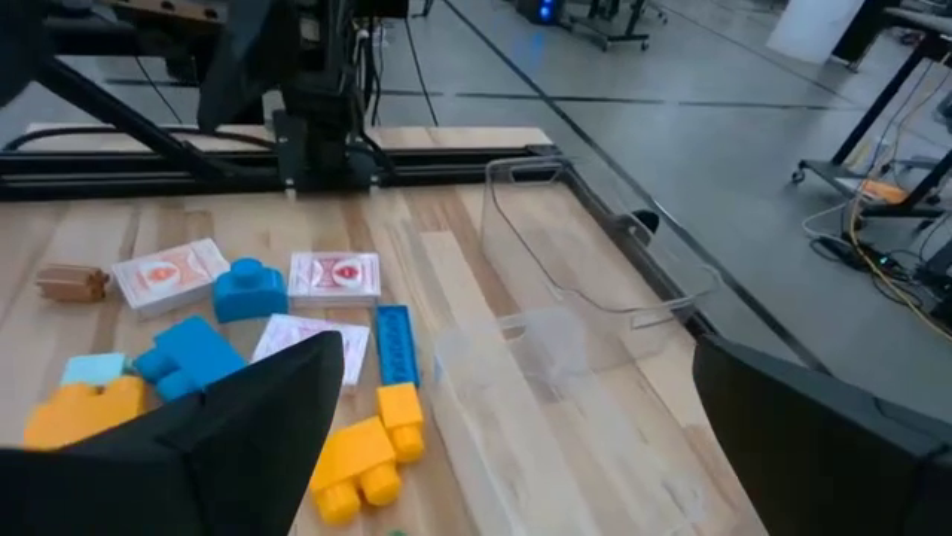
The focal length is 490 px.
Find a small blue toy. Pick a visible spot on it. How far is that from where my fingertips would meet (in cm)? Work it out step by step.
Where the fingertips would meet: pixel (522, 352), depth ≈ 10.9 cm
Small blue toy: pixel (249, 297), depth ≈ 45.1 cm
Forward = object depth - fingertip depth = 45.1 - 10.9 = 34.2 cm
Right of the fingertips ≈ -22.1 cm
Down from the fingertips ≈ 0.7 cm
Distance = √(forward² + right² + down²) = √(34.2² + (-22.1)² + 0.7²) = 40.7 cm
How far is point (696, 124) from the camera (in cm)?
357.8
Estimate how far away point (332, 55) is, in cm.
50.7
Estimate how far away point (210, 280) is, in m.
0.473
